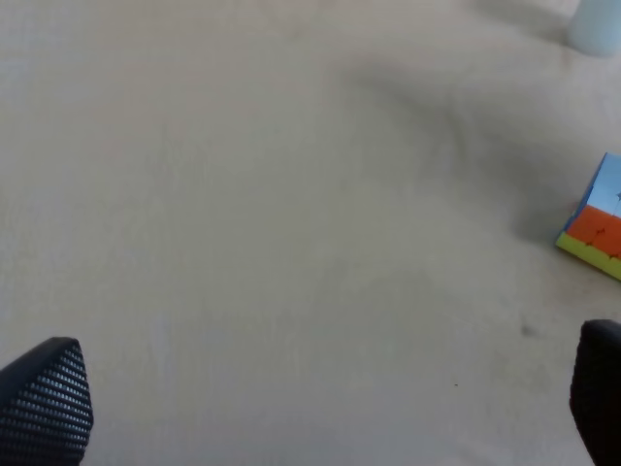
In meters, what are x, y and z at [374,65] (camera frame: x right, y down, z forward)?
(0.055, -0.155, 0.544)

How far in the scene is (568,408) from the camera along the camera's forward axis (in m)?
0.368

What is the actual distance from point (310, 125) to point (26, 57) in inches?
10.46

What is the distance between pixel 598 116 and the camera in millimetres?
514

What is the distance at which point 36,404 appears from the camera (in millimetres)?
100

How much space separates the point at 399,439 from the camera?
1.163 feet

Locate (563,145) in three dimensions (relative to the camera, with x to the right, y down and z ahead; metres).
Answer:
(0.206, -0.074, 0.493)

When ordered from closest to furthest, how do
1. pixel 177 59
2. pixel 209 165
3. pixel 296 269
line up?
pixel 296 269 < pixel 209 165 < pixel 177 59

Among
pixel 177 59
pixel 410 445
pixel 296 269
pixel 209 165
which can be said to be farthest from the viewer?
pixel 177 59

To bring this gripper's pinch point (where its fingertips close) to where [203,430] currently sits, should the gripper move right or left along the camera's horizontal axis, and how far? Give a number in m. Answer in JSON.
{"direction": "left", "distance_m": 0.069}

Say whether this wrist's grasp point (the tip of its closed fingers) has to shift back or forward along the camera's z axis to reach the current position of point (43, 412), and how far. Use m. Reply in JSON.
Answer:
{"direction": "back", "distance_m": 0.018}

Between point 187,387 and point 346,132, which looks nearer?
point 187,387

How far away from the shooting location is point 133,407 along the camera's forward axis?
1.186ft

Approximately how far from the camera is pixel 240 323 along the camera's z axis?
0.394 meters

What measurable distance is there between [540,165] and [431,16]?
0.202 m

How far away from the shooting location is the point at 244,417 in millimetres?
359

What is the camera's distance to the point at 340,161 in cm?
47.7

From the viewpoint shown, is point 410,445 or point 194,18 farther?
point 194,18

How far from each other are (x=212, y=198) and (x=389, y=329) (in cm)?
16.8

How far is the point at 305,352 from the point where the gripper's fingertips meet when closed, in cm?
26.8

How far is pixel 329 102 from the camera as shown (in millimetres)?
516

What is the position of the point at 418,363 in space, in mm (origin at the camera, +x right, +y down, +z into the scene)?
(68, 83, 382)

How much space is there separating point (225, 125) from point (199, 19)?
0.474ft

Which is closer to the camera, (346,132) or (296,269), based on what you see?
(296,269)

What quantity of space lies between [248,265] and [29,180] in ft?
0.614

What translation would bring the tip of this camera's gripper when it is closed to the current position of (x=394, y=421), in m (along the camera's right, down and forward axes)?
(0.045, 0.086, 0.240)

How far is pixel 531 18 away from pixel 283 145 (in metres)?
0.295
